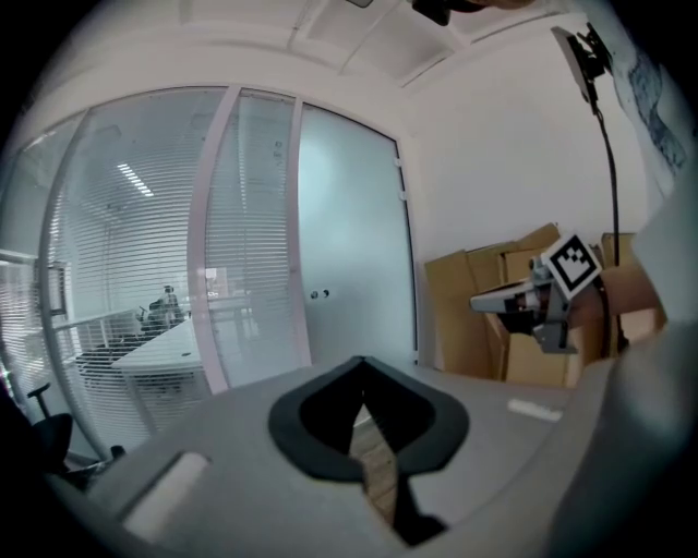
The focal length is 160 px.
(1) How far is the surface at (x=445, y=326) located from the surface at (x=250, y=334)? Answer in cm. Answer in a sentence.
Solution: The surface at (x=250, y=334) lies at a distance from the surface at (x=445, y=326) of about 109.5 cm.
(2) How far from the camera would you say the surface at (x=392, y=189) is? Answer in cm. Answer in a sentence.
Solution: The surface at (x=392, y=189) is at a depth of 115.8 cm.
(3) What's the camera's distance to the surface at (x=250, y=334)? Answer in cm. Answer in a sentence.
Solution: Looking through the camera, the surface at (x=250, y=334) is about 63.2 cm away.
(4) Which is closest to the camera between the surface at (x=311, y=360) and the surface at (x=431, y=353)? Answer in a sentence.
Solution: Depth-wise, of the surface at (x=311, y=360) and the surface at (x=431, y=353), the nearer is the surface at (x=311, y=360).
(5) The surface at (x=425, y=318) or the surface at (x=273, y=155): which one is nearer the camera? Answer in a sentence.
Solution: The nearer to the camera, of the surface at (x=425, y=318) and the surface at (x=273, y=155), is the surface at (x=273, y=155).
